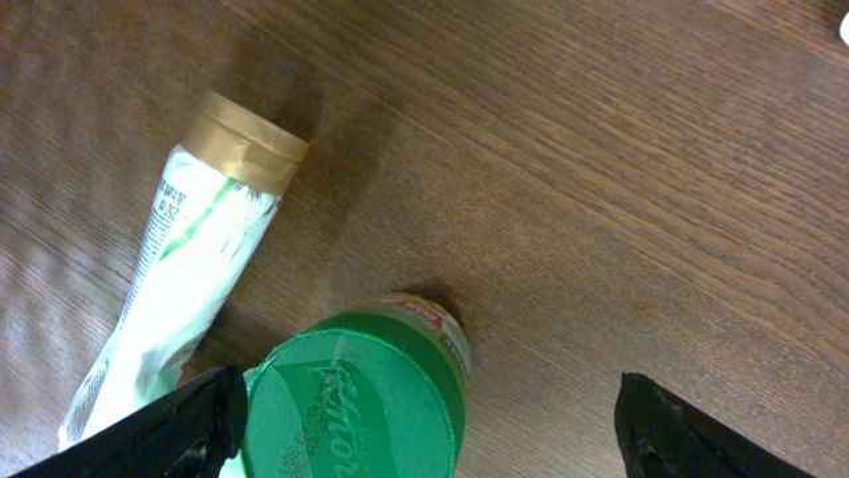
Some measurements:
1. In a Cartesian frame with y pointing up over the image, would subtracting the y of the tube at x=234, y=159 from the y of the green-lidded plastic bottle at x=358, y=387 give a positive or negative number?
(1) negative (2) positive
(1) negative
2. Does the green-lidded plastic bottle at x=358, y=387 fall short of being as close to the camera as the tube at x=234, y=159?
(1) yes (2) no
(2) no
3. To drag the tube at x=234, y=159 toward the centre of the photo, which way should it be pulled, right or left?
(1) right (2) left
(1) right
4. Measuring in pixels up from the bottom edge of the photo, is the tube at x=234, y=159 at a lesser height than the green-lidded plastic bottle at x=358, y=387?
(1) yes (2) no
(2) no
5. If a portrait-mode effect kept the foreground crisp and blurred the background, which of the tube at x=234, y=159 or the green-lidded plastic bottle at x=358, y=387 would end up sharper?
(1) the tube (2) the green-lidded plastic bottle
(2) the green-lidded plastic bottle
